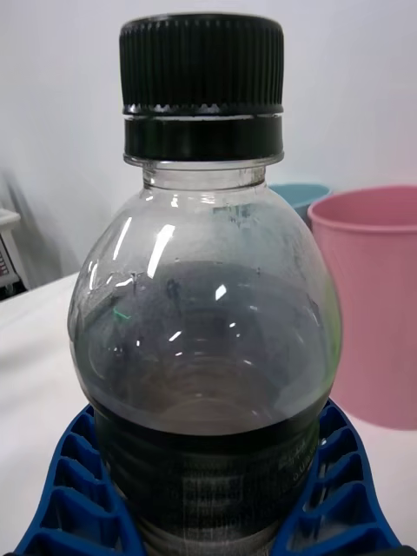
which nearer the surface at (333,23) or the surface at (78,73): the surface at (333,23)
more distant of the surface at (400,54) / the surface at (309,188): the surface at (309,188)
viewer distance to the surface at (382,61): 37 centimetres
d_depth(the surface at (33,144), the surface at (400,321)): 101 centimetres
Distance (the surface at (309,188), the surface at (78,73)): 71 centimetres
